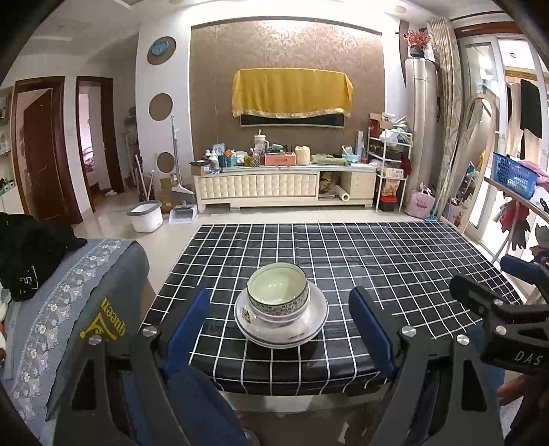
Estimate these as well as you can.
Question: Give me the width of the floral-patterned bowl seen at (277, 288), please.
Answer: My estimate is 0.1 m.

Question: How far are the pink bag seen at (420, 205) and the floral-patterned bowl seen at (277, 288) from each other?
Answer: 2.0 m or so.

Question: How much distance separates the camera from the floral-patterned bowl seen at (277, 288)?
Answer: It's roughly 0.4 m from the lens.

